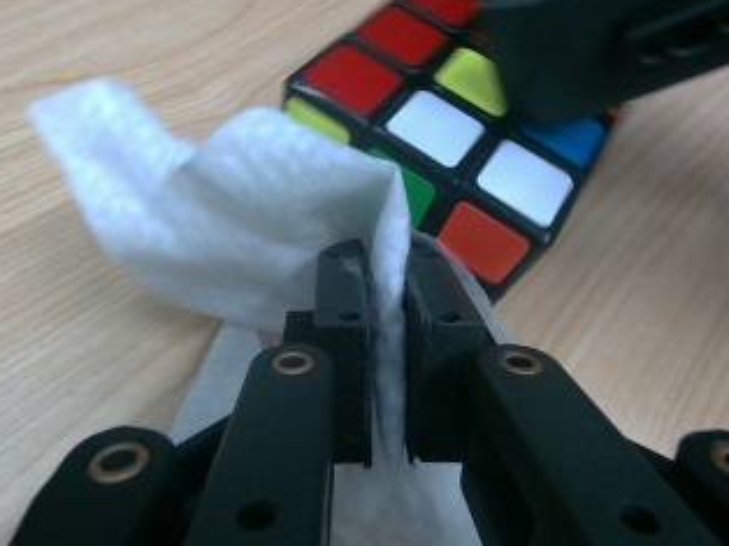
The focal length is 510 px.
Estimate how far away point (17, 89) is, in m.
0.153
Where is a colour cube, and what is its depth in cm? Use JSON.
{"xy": [395, 91], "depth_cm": 10.0}
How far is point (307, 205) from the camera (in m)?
0.086
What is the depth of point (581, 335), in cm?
14.1
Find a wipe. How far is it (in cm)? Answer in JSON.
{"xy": [214, 214], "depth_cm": 8.6}
